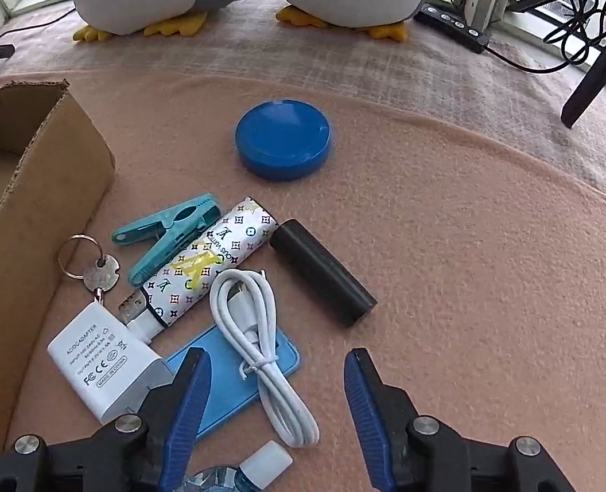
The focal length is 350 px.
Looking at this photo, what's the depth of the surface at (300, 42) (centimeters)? 23.5 cm.
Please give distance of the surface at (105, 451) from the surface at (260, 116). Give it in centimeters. 17.0 cm.
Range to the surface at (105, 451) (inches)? 2.4 in.
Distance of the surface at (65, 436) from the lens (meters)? 0.125 m.
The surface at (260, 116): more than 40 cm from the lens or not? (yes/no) No.
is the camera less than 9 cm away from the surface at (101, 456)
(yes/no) Yes.
